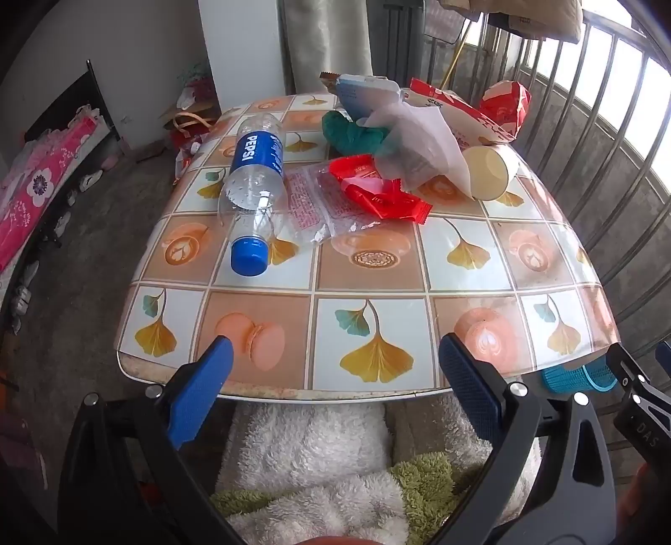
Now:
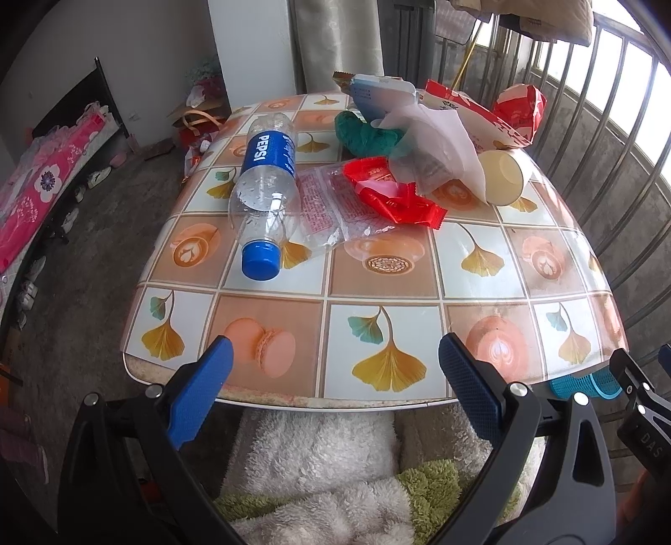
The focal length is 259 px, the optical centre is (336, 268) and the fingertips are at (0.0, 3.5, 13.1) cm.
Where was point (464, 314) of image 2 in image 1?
[451, 306]
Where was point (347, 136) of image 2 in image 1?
[334, 135]
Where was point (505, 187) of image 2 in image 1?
[490, 182]
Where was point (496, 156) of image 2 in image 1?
[482, 152]
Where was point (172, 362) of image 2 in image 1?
[165, 358]
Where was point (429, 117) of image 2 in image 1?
[413, 115]
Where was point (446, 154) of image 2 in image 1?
[431, 151]
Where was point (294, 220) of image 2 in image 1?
[281, 218]
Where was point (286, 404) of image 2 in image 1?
[276, 397]
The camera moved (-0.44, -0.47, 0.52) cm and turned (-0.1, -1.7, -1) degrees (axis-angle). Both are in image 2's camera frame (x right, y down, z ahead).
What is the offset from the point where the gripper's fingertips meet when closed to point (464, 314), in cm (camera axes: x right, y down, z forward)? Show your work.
In image 1: (451, 306)
Lens distortion: too large to triangulate
Depth ≈ 19.8 cm
Right of the camera ≈ 10.9 cm
Down from the camera ≈ 4.0 cm
Offset = (right, down, depth) − fingertips = (10.9, 4.0, 19.8) − (0.0, 3.5, 13.1) = (10.9, 0.5, 6.7) cm
Between the fingers? no
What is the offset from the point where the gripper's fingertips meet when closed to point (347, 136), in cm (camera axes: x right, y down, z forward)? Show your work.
In image 1: (334, 135)
Lens distortion: small
With the camera's turn undone = (334, 135) rotated by (0.1, 1.7, 1) degrees = (344, 134)
Parallax in x = 344 − 347 = -3 px, too small to triangulate
Depth ≈ 30.1 cm
Right of the camera ≈ 1.4 cm
Down from the camera ≈ -16.8 cm
Offset = (right, down, depth) − fingertips = (1.4, -16.8, 30.1) − (0.0, 3.5, 13.1) = (1.4, -20.3, 17.0) cm
Between the fingers? no
